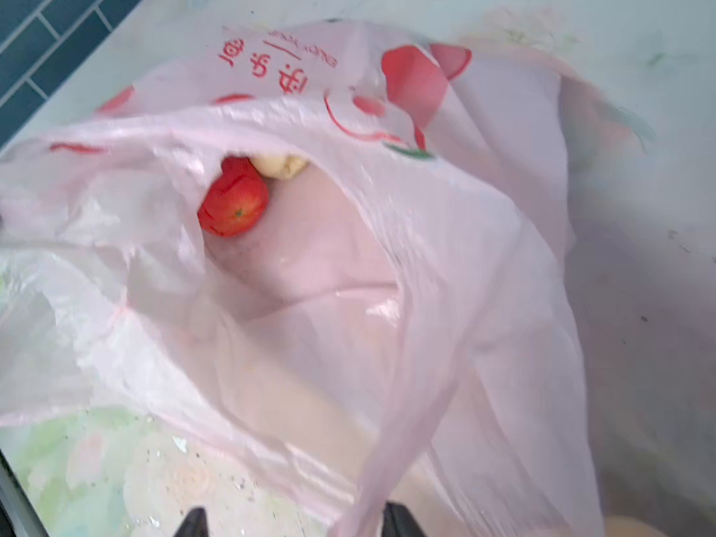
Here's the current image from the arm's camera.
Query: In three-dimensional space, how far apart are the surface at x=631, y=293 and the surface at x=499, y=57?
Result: Around 21.7 cm, point to point.
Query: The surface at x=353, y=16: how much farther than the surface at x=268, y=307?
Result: 12.0 cm.
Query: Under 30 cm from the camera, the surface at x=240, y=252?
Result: Nope.
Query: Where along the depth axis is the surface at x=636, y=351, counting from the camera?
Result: About 32.6 cm.
